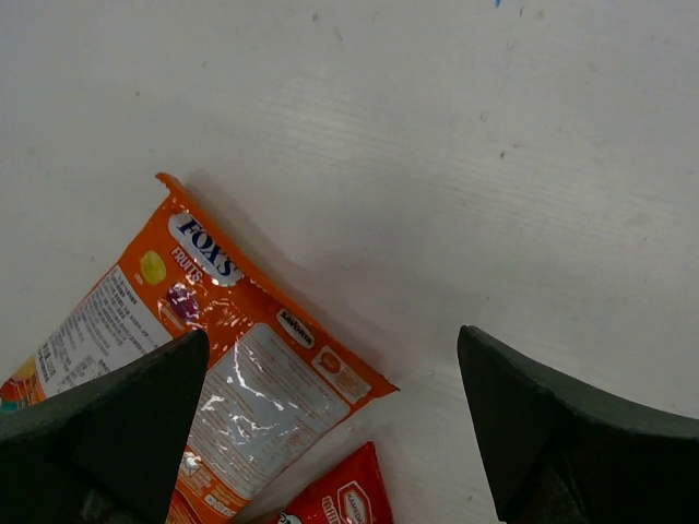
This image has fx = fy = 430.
The range from the camera to the orange-white packet at (229, 349) is 7.4 inches.
The range from the camera to the small red packet at (339, 502) is 7.4 inches.
The range from the camera to point (32, 477) is 2.6 inches.
